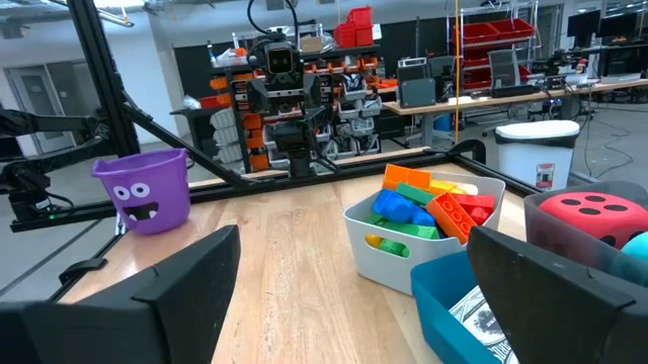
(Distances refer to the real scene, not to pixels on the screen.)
- Report the point-to-point distance between the spot at pixel <473, 43> and the spot at pixel <500, 73>. Round it. Tell me briefly.
- Straight line: 73 centimeters.
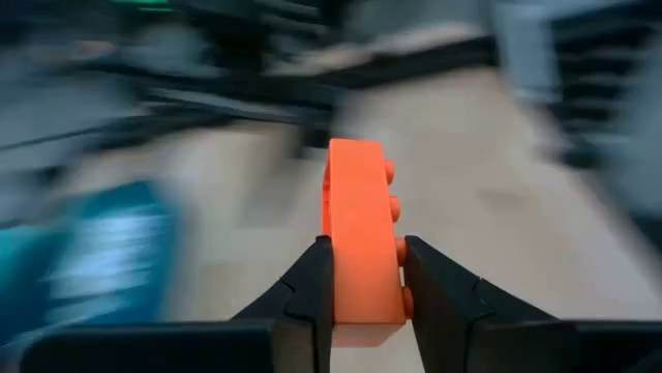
- Report the point-to-point distance between the spot at pixel <336, 184> and the spot at pixel <589, 308>. Round it. Tell me briefly.
- Straight line: 25 centimeters.
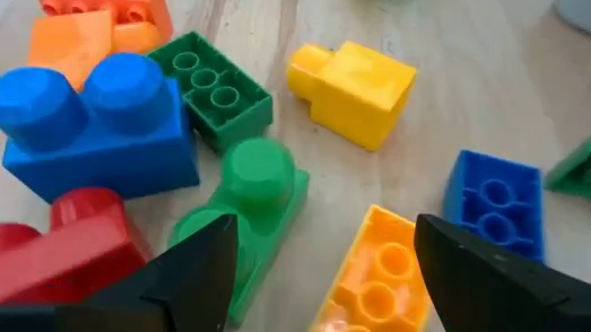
- Report the point-to-point distance between the spot at pixel <414, 120> and the spot at pixel <77, 40>. Round it. Tell me briefly.
- Straight line: 17 centimeters.
